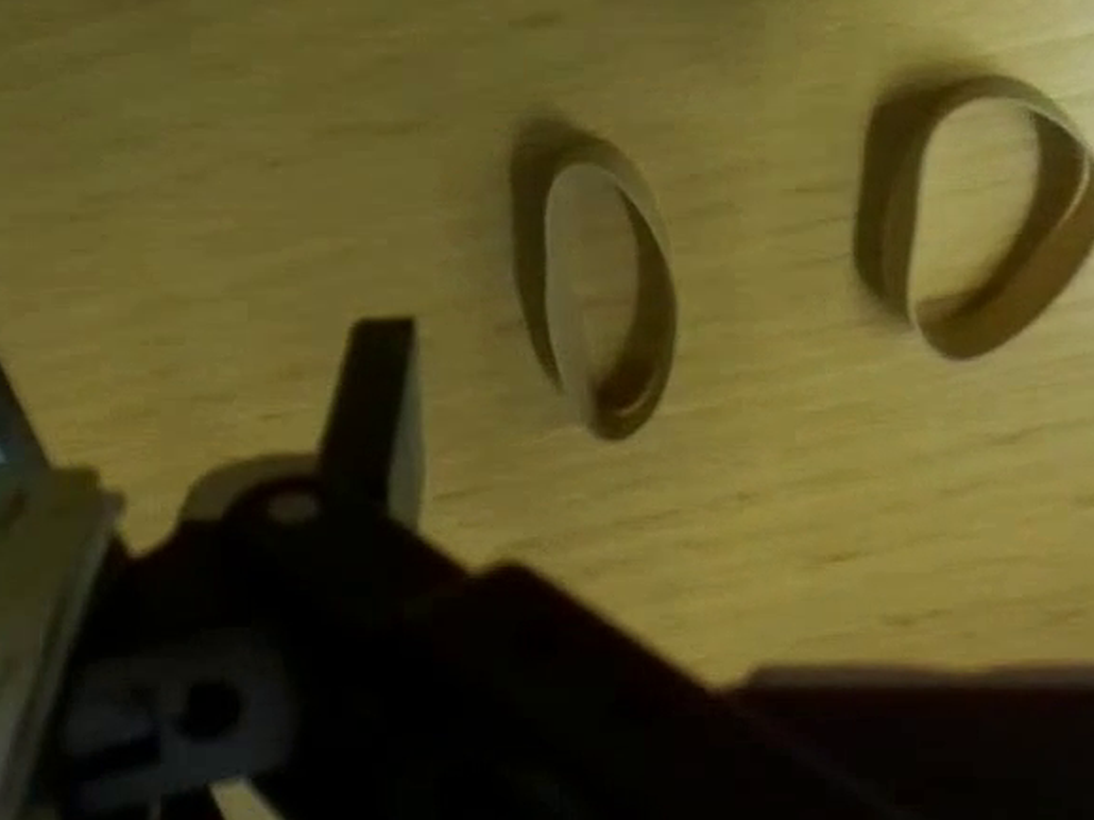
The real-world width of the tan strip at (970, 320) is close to 1.8 inches.
